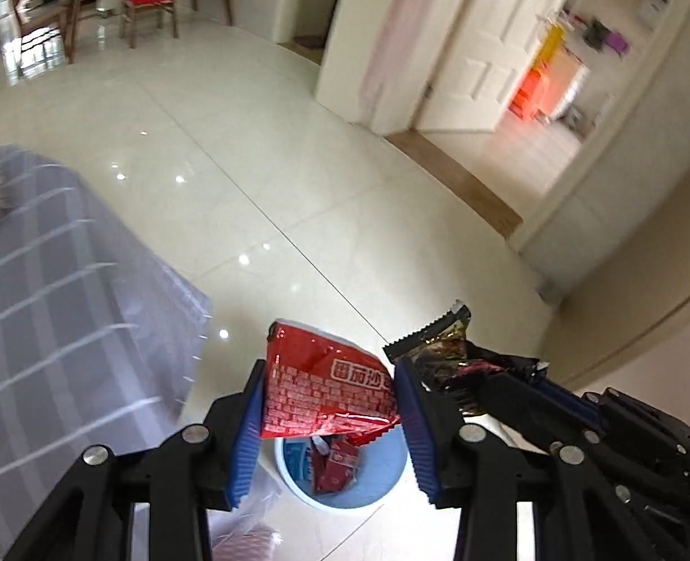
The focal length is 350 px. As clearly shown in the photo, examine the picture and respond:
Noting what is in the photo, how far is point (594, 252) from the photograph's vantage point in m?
1.138

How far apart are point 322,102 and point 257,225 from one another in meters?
0.961

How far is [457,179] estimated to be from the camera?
1.579m

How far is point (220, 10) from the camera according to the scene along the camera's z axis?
2.247m

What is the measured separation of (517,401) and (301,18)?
2.893 m

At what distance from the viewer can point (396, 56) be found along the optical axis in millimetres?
1251

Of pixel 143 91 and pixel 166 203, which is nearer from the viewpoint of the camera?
pixel 166 203

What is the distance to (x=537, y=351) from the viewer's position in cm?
111.5

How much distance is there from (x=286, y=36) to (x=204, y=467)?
9.400 ft

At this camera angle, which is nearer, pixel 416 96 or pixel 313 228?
pixel 313 228

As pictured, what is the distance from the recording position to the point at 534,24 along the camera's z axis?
54.38 inches

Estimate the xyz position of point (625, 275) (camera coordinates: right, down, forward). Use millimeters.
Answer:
(896, -17, 832)

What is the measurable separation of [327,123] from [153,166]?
33.22 inches

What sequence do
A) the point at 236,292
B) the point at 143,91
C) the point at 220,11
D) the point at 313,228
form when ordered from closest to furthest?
1. the point at 236,292
2. the point at 313,228
3. the point at 143,91
4. the point at 220,11

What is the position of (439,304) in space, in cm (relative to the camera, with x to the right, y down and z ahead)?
(30.8, 7.9, 110.1)

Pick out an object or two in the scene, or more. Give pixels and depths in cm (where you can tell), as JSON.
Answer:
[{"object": "grey checked tablecloth", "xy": [21, 310]}, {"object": "white panelled door", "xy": [491, 46], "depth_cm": 142.8}, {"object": "glossy cream tiled floor", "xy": [228, 142], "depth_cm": 129.0}, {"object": "red wrapper", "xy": [323, 389], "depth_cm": 10.1}, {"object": "blue bin", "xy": [385, 478], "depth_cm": 56.8}, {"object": "dark wooden dining table", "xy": [73, 7]}]

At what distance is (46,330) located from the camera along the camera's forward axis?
0.113 metres

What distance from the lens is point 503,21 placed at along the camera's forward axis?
1288 mm
